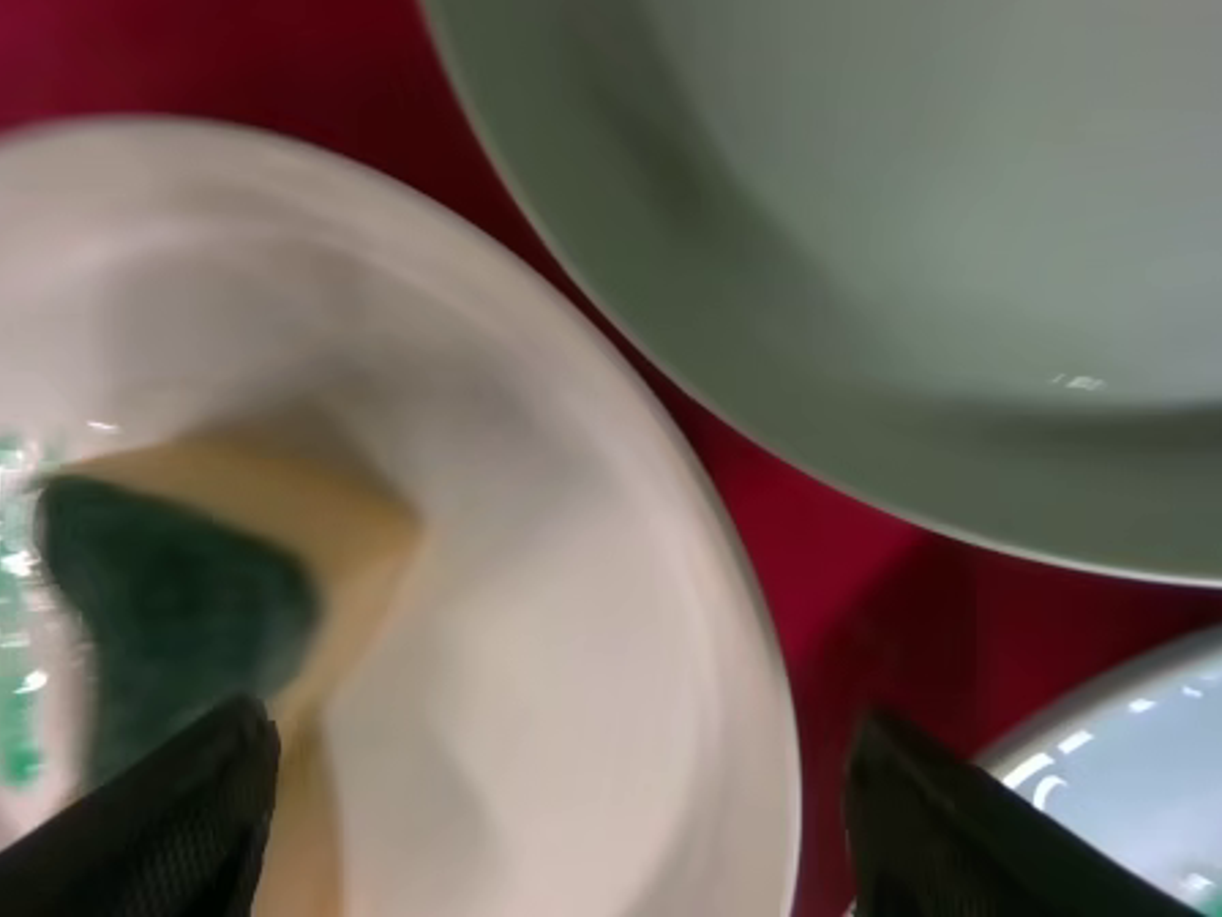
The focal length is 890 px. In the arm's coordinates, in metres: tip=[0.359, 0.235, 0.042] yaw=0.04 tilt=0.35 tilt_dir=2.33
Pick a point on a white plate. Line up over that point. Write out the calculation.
White plate: pixel (1201, 749)
Going straight down, the gripper lands at: (622, 601)
Offset right in the picture ≈ 0.082 m
Offset up in the picture ≈ -0.015 m
Picture right, in the arm's axes = (cos(yaw), sin(yaw)) = (cos(0.04), sin(0.04)) = (0.999, 0.040)
Picture up, in the arm's axes = (-sin(yaw), cos(yaw)) = (-0.040, 0.999)
Move = offset right * picture right + offset up * picture up = 0.082 * (0.999, 0.040) + (-0.015) * (-0.040, 0.999) = (0.083, -0.012) m
Goal = tip + move = (0.359, 0.235) + (0.083, -0.012) = (0.442, 0.223) m
Length of the move = sqrt(0.083^2 + (-0.012)^2) = 0.084 m
Already lined up (within 0.02 m)? 0.084 >= 0.02, so no
